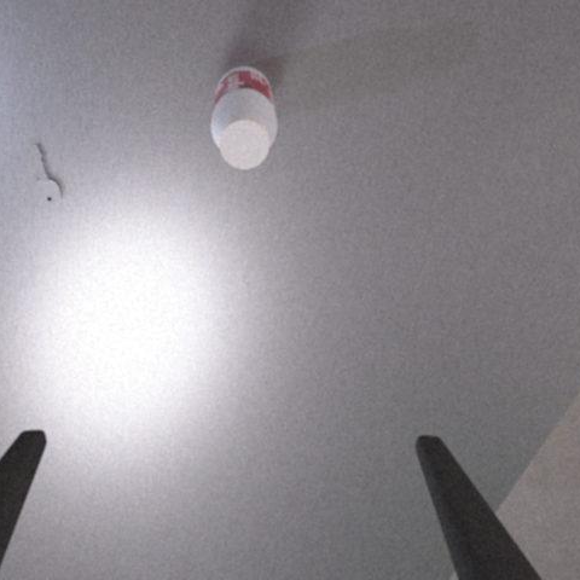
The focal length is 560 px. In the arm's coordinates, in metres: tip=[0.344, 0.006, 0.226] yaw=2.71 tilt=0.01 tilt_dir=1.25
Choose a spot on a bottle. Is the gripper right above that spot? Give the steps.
Bottle: pixel (243, 117)
Where the gripper would land: (238, 143)
Offset right in the picture ≈ 0.003 m
Offset up in the picture ≈ 0.015 m
Picture right, in the arm's axes = (cos(yaw), sin(yaw)) = (cos(2.71), sin(2.71)) = (-0.908, 0.418)
Picture up, in the arm's axes = (-sin(yaw), cos(yaw)) = (-0.418, -0.908)
Move = offset right · picture right + offset up · picture up = 0.003 · (-0.908, 0.418) + 0.015 · (-0.418, -0.908) = (-0.009, -0.012) m
Goal = tip + move = (0.344, 0.006) + (-0.009, -0.012) = (0.335, -0.006) m
Distance to move = √((-0.009)² + (-0.012)²) = 0.015 m
Lined up (within 0.02 m)? 0.015 < 0.02, so yes
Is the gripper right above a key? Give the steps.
Key: pixel (45, 181)
Where the gripper would land: (238, 143)
Offset right in the picture ≈ -0.162 m
Offset up in the picture ≈ -0.074 m
Picture right, in the arm's axes = (cos(yaw), sin(yaw)) = (cos(2.71), sin(2.71)) = (-0.908, 0.418)
Picture up, in the arm's axes = (-sin(yaw), cos(yaw)) = (-0.418, -0.908)
Move = offset right · picture right + offset up · picture up = -0.162 · (-0.908, 0.418) + (-0.074) · (-0.418, -0.908) = (0.178, -0.001) m
Goal = tip + move = (0.344, 0.006) + (0.178, -0.001) = (0.522, 0.005) m
Distance to move = √(0.178² + (-0.001)²) = 0.178 m
Lined up (within 0.02 m)? 0.178 ≥ 0.02, so no
